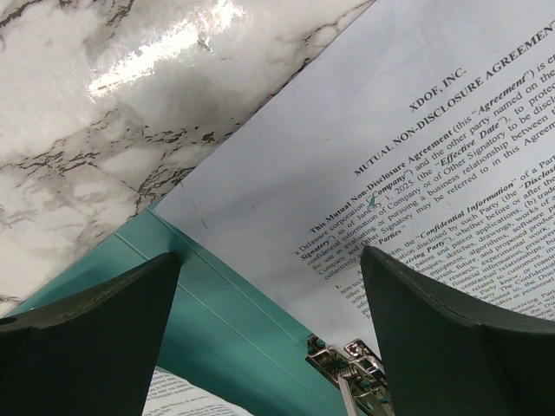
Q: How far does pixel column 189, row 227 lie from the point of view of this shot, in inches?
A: 5.7 in.
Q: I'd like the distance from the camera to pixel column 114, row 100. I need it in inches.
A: 4.6 in.
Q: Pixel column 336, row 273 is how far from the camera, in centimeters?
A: 15.6 cm.
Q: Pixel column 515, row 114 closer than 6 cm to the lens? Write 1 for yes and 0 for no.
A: 0
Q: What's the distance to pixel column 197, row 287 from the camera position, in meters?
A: 0.162 m.
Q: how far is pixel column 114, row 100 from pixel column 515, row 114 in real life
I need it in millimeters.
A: 140 mm.
